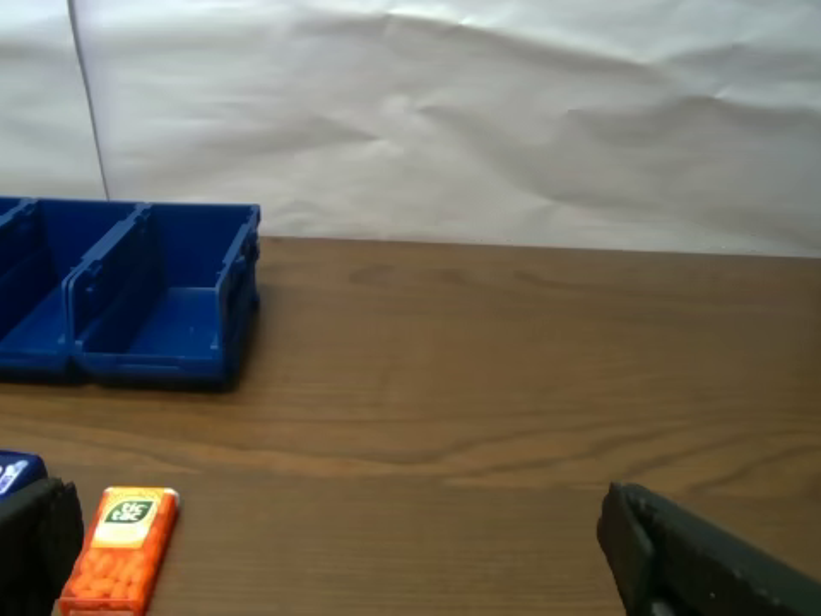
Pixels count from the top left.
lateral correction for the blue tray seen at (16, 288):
left
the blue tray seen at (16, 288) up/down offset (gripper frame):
119 mm down
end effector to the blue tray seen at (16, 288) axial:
322 mm
